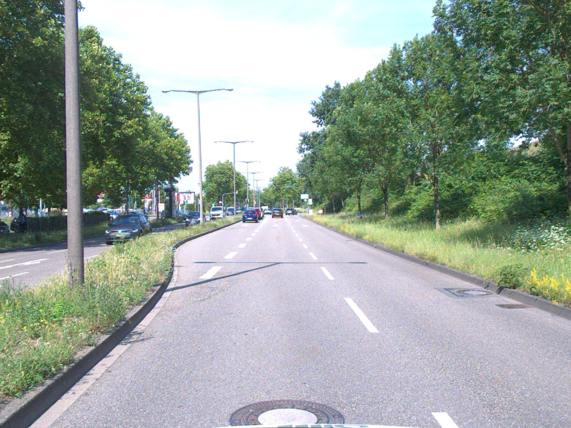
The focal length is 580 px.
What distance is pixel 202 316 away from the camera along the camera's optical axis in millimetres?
8475

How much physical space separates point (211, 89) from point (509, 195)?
23404 millimetres

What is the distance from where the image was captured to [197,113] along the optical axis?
42.8 m

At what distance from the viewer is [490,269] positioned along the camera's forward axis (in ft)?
40.7

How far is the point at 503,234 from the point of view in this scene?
65.6 feet

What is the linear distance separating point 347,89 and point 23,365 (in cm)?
4296

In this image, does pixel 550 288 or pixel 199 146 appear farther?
pixel 199 146

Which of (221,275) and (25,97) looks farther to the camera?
(25,97)

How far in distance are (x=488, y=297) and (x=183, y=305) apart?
552cm

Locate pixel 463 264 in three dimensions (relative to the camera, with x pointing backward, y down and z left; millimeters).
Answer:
(-14156, 1188, -4384)

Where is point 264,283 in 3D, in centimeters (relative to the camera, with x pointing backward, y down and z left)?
(-1246, 142, 46)

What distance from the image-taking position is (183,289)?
11329 mm

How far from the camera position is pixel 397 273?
14.7m

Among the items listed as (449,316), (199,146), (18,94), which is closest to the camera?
(449,316)

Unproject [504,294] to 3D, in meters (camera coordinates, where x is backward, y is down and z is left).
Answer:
(-10.92, 1.45, -4.16)

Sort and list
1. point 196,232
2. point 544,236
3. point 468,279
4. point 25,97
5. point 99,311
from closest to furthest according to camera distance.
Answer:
point 99,311, point 468,279, point 544,236, point 25,97, point 196,232

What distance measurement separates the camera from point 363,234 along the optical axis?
3103 cm

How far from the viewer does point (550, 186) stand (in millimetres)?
25723

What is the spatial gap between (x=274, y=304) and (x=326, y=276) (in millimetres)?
4368

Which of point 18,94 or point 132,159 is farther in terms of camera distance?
point 132,159

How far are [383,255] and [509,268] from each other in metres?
9.33

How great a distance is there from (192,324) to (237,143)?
230 ft

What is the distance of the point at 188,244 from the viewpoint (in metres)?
27.2
